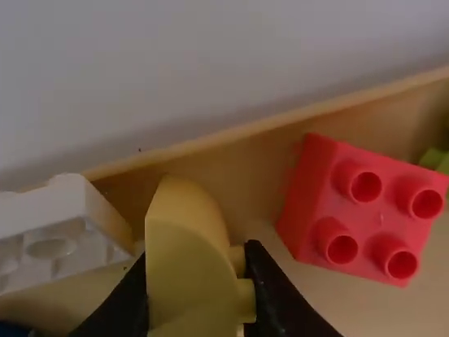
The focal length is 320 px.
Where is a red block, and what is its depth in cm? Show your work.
Position in the image: (375, 215)
Edges: (341, 272), (379, 154)
Size in pixels = sqrt((379 - 341)**2 + (272 - 154)**2) = 124 px
True size ~ 3.2 cm
Depth = focal length * true size / size in pixels = 320 * 3.2 / 124 = 8.3 cm
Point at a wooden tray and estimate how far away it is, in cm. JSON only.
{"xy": [237, 150], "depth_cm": 9.5}
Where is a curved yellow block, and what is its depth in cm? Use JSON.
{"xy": [189, 227], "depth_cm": 7.0}
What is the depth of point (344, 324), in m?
0.106
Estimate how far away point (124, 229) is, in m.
0.090
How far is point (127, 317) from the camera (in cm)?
6.5
